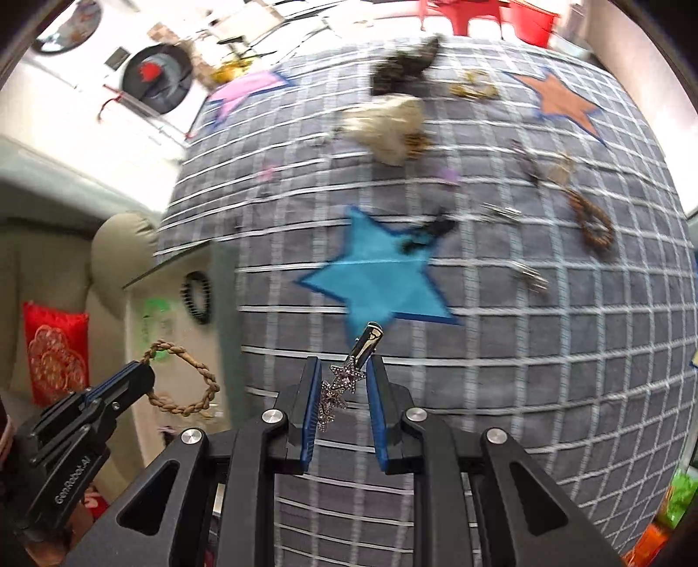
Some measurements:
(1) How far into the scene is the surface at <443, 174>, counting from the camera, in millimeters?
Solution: I'd estimate 213 mm.
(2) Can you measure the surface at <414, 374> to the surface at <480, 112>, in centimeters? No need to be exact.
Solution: Straight line: 28 cm.
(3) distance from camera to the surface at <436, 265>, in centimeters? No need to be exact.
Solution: It's roughly 20 cm from the lens.
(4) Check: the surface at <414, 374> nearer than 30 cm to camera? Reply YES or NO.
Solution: YES
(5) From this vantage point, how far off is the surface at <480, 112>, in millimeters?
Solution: Somewhere near 209 mm.
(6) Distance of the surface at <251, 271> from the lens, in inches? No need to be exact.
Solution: The camera is 10 in from the surface at <251, 271>.
